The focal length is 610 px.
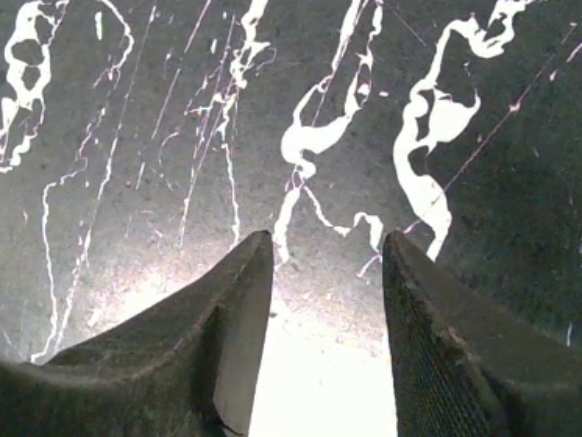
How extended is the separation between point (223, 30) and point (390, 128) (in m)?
0.073

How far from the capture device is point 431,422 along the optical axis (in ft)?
0.261

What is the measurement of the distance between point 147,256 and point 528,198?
139mm

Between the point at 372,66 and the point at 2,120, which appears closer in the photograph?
the point at 372,66

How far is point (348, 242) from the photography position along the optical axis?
0.689ft

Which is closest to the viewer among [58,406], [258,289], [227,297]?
[58,406]

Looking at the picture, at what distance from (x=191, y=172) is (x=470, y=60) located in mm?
108

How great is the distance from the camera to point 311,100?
21.2 centimetres

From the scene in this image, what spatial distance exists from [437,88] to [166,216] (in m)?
0.110

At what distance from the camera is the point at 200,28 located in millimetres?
226

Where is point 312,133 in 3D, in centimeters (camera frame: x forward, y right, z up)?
(21.3, 0.8, 3.0)

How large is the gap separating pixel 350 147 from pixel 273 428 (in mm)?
102

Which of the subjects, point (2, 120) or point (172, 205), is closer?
point (172, 205)

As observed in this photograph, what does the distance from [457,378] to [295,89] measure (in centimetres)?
16.3

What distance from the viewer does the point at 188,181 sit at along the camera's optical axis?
23.1cm

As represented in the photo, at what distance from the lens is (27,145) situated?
25.6 centimetres

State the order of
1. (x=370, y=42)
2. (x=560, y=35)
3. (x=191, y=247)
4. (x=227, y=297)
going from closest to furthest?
(x=227, y=297) < (x=560, y=35) < (x=370, y=42) < (x=191, y=247)

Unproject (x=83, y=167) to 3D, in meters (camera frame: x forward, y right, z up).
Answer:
(0.247, -0.082, 0.020)

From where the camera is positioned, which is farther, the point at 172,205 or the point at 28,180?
the point at 28,180

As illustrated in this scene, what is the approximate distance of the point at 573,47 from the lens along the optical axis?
0.594 feet

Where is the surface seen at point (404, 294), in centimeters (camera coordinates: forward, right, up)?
(10.6, 2.0, -1.3)

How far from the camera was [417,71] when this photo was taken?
199 millimetres

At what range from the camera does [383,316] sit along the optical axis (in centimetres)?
20.7
